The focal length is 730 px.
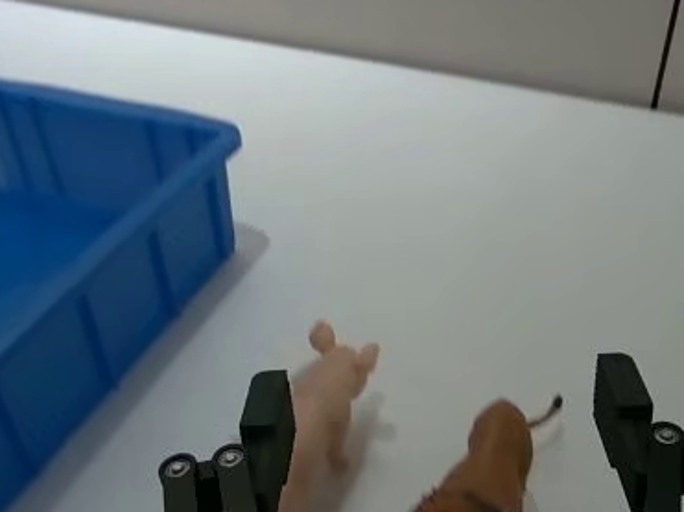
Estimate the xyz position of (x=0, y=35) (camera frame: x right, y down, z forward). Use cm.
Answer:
(-28.9, -18.9, 63.6)

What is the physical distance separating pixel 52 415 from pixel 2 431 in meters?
0.025

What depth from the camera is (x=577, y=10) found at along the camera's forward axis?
0.494 metres

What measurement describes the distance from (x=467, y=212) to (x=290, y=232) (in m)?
0.103

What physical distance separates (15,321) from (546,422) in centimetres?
20.7

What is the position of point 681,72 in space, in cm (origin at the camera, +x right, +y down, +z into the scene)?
(24.1, -13.0, 48.6)

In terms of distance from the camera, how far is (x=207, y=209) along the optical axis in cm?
36.3

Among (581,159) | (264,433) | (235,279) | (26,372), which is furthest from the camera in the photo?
(581,159)

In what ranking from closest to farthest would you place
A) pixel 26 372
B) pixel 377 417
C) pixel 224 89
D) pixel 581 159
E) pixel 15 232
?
pixel 26 372, pixel 377 417, pixel 15 232, pixel 581 159, pixel 224 89

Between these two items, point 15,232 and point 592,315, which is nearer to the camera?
point 592,315

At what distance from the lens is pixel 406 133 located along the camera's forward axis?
493 mm

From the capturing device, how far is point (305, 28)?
60.2 cm

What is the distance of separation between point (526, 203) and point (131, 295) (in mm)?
228

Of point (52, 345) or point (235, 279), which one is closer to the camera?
point (52, 345)

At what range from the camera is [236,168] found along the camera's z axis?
46.7cm

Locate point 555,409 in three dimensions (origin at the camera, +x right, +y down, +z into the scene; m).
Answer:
(0.091, 0.066, 0.308)

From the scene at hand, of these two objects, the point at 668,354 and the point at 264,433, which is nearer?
the point at 264,433

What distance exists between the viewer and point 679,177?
0.436 m

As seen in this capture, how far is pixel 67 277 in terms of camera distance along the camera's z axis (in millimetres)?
282

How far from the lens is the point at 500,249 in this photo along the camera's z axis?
392 millimetres

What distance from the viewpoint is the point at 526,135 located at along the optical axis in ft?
1.590

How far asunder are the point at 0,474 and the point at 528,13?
43.2 cm

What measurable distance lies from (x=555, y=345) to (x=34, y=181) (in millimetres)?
308
